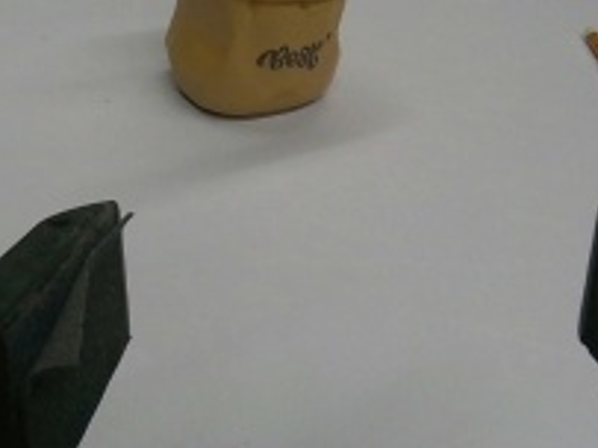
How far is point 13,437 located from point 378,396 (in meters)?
0.15

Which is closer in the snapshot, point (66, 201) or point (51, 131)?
point (66, 201)

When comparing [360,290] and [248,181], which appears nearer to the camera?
[360,290]

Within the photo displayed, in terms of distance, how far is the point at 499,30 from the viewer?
0.44m

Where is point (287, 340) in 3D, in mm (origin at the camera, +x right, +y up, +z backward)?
(-4, -39, -214)

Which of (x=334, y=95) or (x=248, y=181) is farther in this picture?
(x=334, y=95)

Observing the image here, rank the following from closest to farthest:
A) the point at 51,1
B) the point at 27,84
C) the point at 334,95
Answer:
1. the point at 27,84
2. the point at 334,95
3. the point at 51,1

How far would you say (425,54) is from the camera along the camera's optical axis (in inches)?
15.42

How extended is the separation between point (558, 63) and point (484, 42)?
0.05 metres

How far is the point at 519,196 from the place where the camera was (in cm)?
29.7

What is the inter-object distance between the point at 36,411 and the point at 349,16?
385 millimetres

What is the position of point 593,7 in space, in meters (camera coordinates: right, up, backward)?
(0.233, 0.171, -0.503)

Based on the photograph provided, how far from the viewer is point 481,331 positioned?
23.2 cm

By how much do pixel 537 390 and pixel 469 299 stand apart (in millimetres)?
41

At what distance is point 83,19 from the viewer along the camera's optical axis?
0.36 m

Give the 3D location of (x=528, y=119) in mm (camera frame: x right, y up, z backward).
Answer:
(126, 58, -352)

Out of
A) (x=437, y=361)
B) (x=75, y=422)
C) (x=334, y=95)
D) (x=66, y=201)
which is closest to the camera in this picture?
(x=75, y=422)

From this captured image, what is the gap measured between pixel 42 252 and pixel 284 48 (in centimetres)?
22.4

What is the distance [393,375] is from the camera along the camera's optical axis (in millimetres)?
210

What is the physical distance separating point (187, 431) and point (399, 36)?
0.983 ft

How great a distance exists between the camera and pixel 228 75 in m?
0.29

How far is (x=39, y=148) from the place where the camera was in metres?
0.27

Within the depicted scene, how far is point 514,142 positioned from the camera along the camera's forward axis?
1.089 feet
